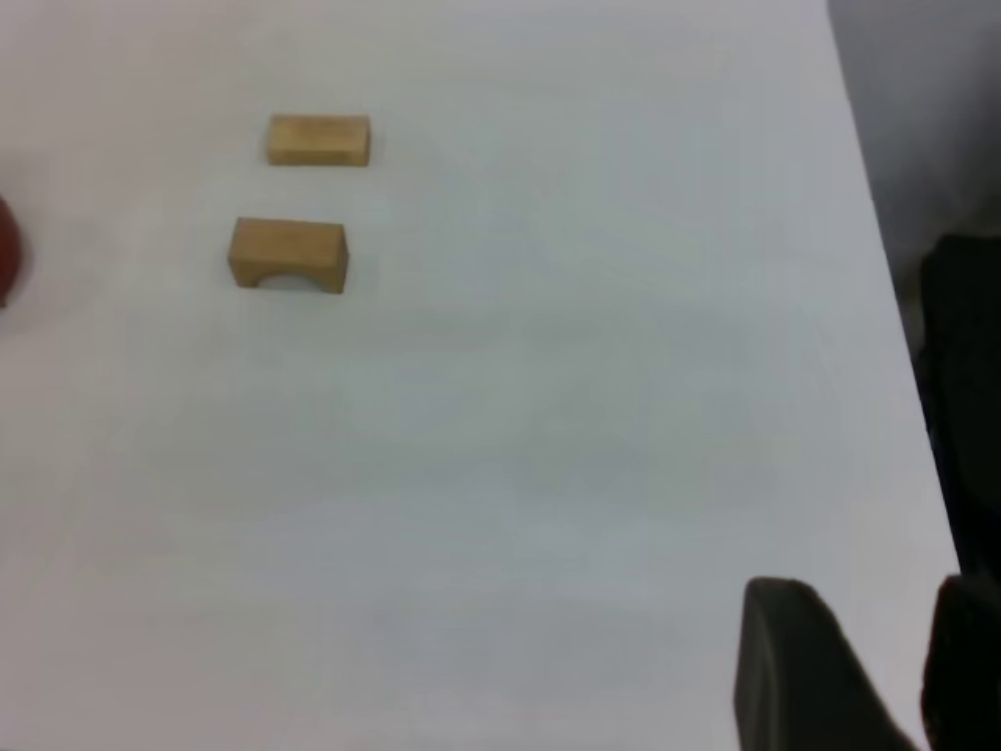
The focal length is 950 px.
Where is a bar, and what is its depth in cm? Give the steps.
Pixel: (316, 140)
Opposite edges: (268, 139), (369, 141)
Size in the image = √((369 - 268)² + (141 - 139)²) = 101 px
Physical size ≈ 6.4 cm
Distance = focal length × physical size / size in the image = 950 × 6.4 / 101 = 60.2 cm
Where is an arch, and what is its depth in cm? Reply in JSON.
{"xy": [290, 255], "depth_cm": 53.8}
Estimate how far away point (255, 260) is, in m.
0.54
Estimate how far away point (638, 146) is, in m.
0.63
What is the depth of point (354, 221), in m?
0.59
